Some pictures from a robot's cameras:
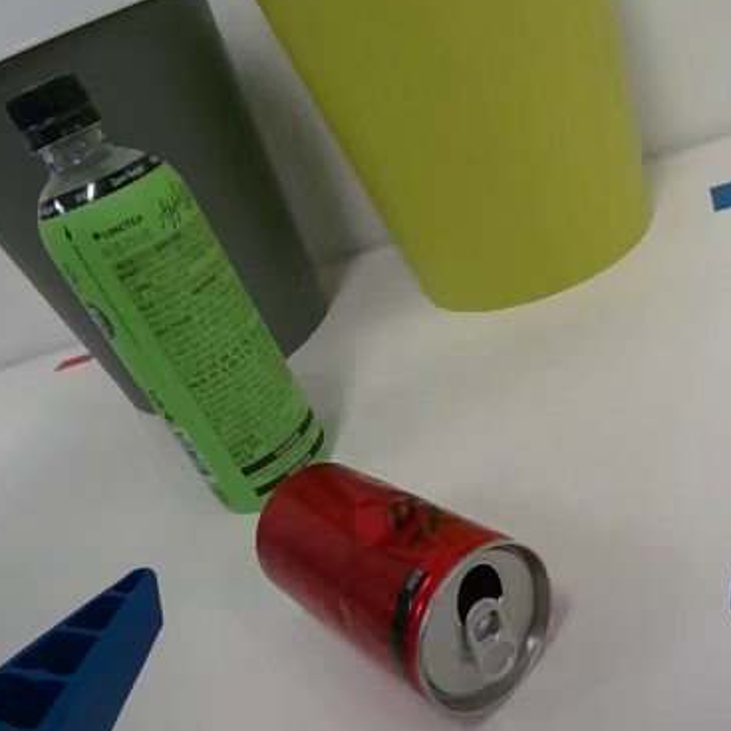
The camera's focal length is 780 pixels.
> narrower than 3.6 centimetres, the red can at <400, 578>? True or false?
false
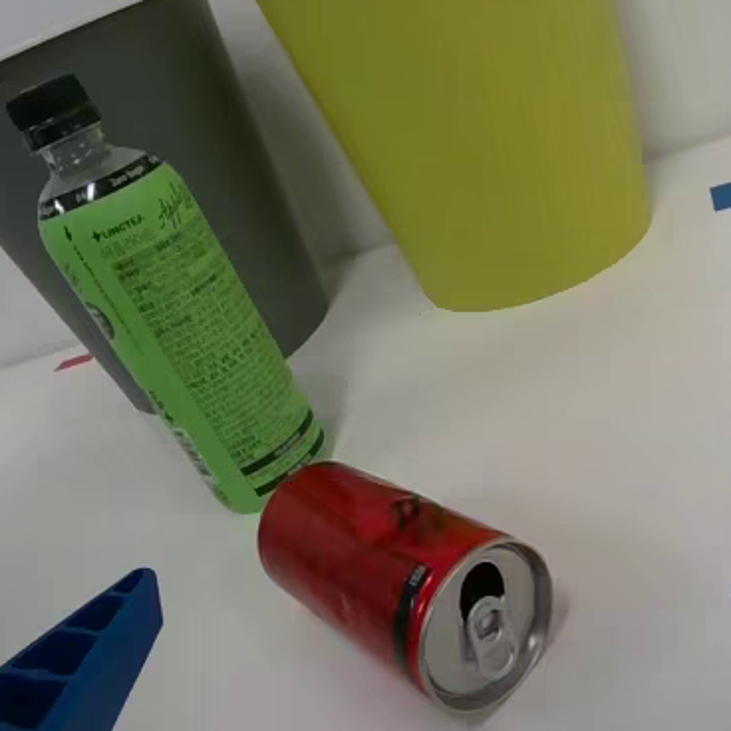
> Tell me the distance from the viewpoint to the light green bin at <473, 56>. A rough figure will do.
Close to 38 centimetres.
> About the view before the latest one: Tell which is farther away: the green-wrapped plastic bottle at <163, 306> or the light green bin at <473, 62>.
The light green bin is deeper.
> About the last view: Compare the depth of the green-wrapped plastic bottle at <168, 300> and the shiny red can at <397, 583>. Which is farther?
That would be the green-wrapped plastic bottle.
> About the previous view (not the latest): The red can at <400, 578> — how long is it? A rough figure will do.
Best guess, 11 centimetres.
